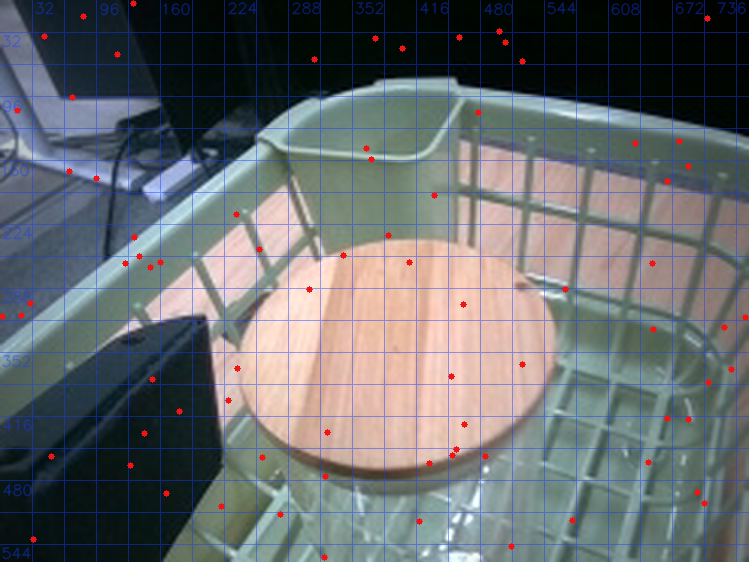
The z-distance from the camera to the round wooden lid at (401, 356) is 13.7 cm.
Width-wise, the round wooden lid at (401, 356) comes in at 6.6 cm.
